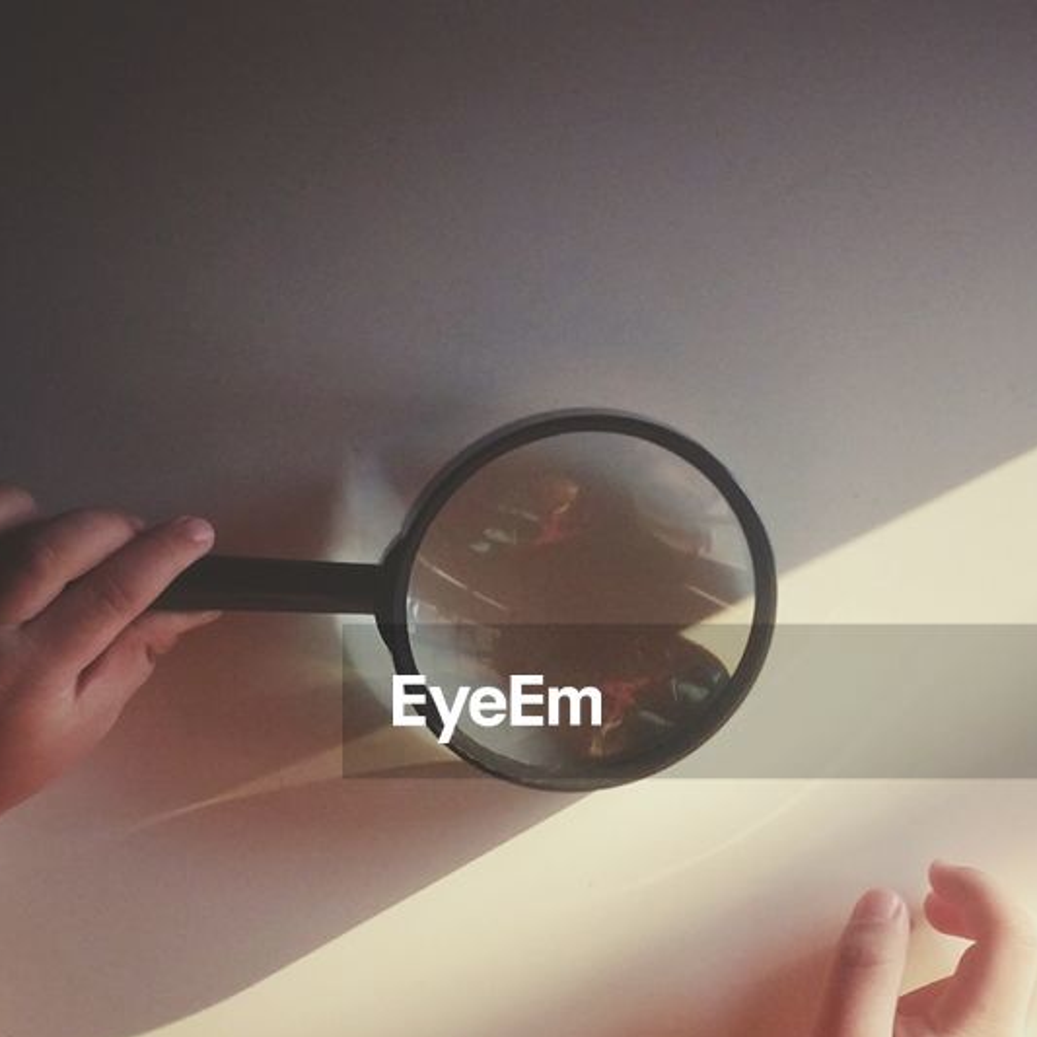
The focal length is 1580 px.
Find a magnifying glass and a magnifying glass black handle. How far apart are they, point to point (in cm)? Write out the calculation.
Magnifying glass: pixel (555, 600), depth ≈ 35.3 cm
Magnifying glass black handle: pixel (277, 586), depth ≈ 33.4 cm
Difference across the image ≈ 5.7 cm
Depth difference = 35.3 − 33.4 = 1.9 cm
Distance = √(difference across the image² + depth difference²) = √(5.7² + 1.9²) = 6.0 cm
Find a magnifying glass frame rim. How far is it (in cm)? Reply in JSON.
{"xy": [563, 429], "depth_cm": 35.0}
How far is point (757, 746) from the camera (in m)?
0.39
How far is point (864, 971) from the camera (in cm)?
36.6
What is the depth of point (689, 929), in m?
0.38
